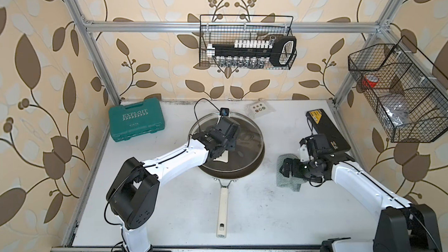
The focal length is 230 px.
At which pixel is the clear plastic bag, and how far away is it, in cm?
(397, 113), 73.9 cm
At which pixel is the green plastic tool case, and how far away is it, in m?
(130, 119), 1.085 m
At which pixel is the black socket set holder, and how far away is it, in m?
(280, 50), 0.851 m
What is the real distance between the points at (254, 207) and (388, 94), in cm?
58.1
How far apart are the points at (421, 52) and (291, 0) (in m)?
0.46
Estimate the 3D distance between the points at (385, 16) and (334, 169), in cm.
69.6
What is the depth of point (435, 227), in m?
0.42
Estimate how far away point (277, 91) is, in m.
1.22
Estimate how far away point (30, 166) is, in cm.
69.3
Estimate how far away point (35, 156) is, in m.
0.71
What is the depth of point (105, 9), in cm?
90.3
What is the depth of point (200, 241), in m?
0.80
